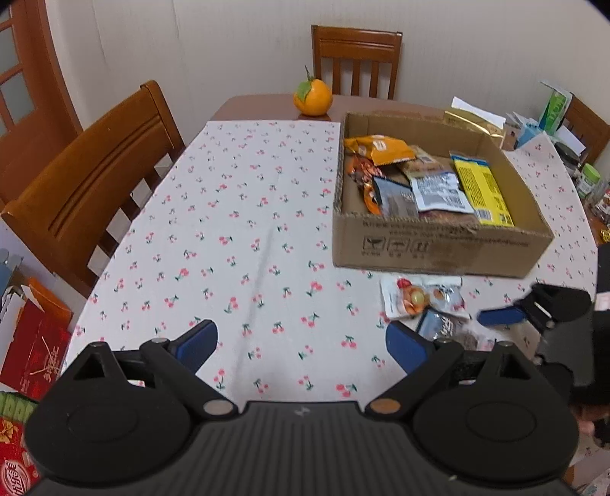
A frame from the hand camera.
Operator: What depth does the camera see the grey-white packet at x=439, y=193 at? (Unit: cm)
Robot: 31.5
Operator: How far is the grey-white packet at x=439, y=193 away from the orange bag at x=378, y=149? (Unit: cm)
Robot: 9.4
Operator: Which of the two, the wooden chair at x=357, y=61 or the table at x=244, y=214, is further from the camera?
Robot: wooden chair
